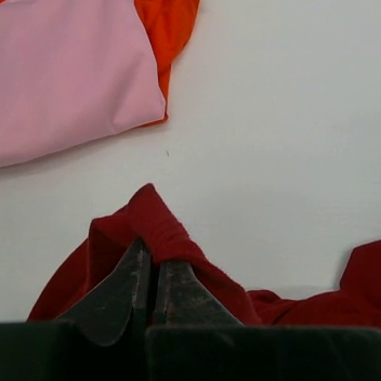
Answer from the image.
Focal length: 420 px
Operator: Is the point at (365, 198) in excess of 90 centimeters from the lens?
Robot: No.
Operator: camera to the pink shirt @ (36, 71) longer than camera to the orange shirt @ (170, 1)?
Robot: No.
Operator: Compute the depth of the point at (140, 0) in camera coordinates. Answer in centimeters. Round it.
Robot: 49 centimeters.
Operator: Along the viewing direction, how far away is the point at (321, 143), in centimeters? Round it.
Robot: 44 centimeters.
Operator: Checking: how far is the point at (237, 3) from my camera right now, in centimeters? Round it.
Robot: 51 centimeters.
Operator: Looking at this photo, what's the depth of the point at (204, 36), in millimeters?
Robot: 492 millimeters.
